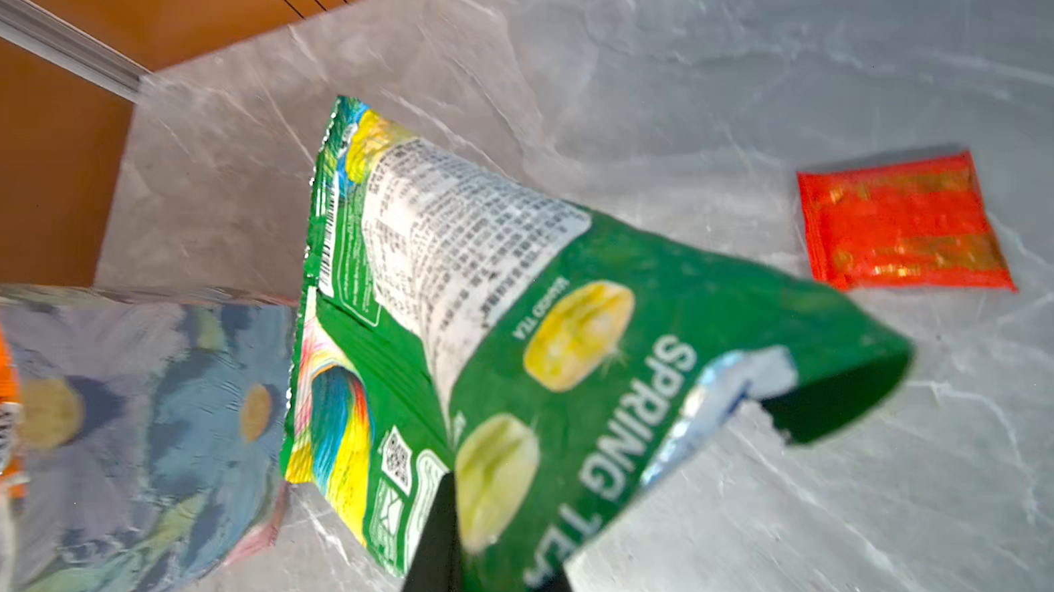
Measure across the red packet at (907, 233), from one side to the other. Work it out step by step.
Physical size ~ 7.3 cm
Edges: (898, 164), (914, 286)
Size in pixels = sqrt((914 - 898)**2 + (286 - 164)**2) = 123 px
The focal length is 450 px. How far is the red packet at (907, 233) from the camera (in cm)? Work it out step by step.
Distance from the camera = focal length * physical size / size in pixels = 450 * 7.3 / 123 = 26.7 cm
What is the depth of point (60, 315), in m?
0.22
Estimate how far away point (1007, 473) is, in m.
0.25
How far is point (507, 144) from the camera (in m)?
0.42
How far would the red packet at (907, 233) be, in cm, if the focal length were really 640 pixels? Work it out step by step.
Distance from the camera = focal length * physical size / size in pixels = 640 * 7.3 / 123 = 38.0 cm
